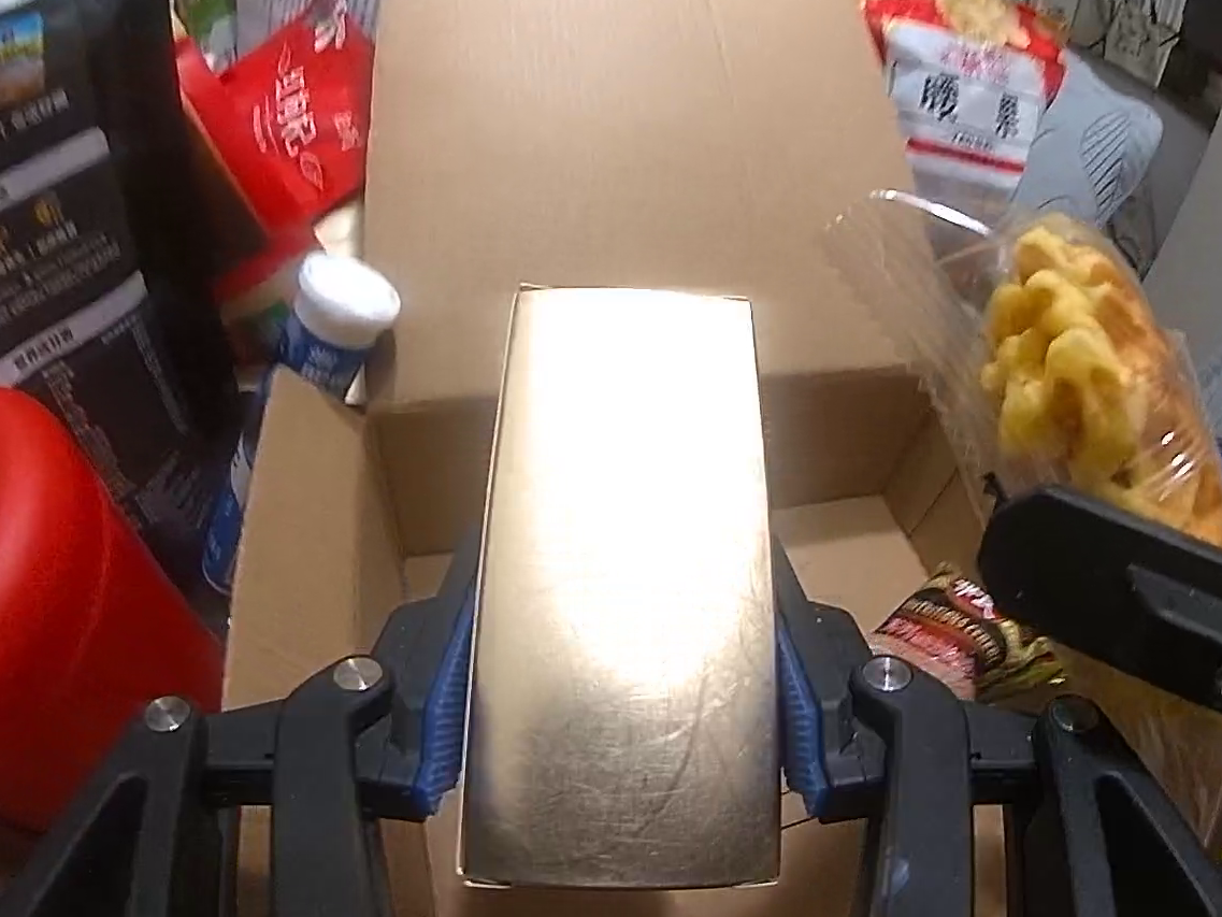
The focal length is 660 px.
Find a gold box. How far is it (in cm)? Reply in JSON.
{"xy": [626, 572], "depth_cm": 9.3}
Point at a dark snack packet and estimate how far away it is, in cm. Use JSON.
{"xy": [960, 621], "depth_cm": 19.7}
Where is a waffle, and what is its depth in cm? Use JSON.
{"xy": [1100, 389], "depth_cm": 6.5}
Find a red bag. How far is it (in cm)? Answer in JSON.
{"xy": [293, 122], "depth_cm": 28.8}
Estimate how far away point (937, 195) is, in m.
0.340
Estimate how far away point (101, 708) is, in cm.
9.7
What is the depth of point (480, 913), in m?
0.157
